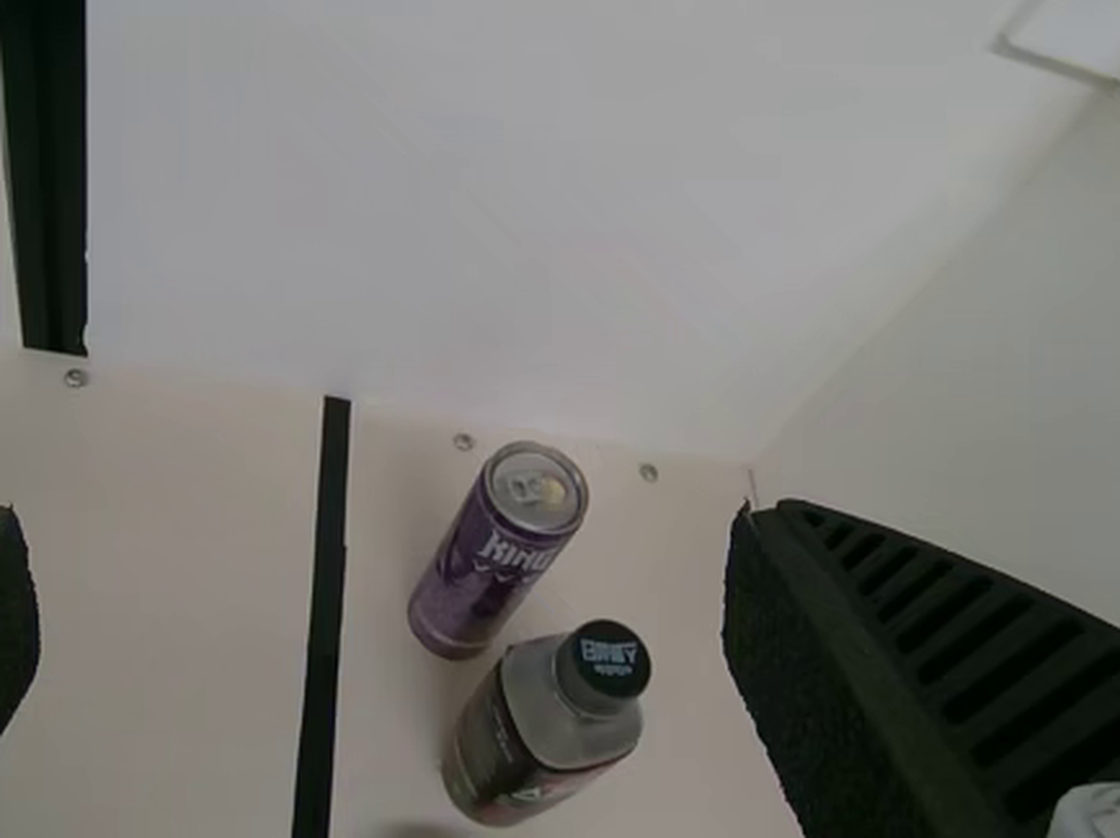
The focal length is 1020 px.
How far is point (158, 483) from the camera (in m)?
0.619
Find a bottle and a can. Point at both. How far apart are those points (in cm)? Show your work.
Bottle: pixel (550, 715), depth ≈ 46.1 cm
Can: pixel (522, 509), depth ≈ 49.7 cm
Offset in the image plane ≈ 9.3 cm
Depth offset = 49.7 - 46.1 = 3.6 cm
Distance = √(offset in the image plane² + depth offset²) = √(9.3² + 3.6²) = 10.0 cm
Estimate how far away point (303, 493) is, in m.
0.644
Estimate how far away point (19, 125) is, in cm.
50.4
